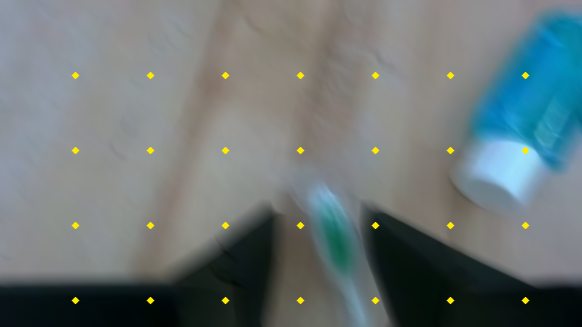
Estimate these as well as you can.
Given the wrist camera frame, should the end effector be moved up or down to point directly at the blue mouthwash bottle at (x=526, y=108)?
Up, in its own frame.
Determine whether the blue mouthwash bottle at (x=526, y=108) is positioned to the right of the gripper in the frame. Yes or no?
Yes.
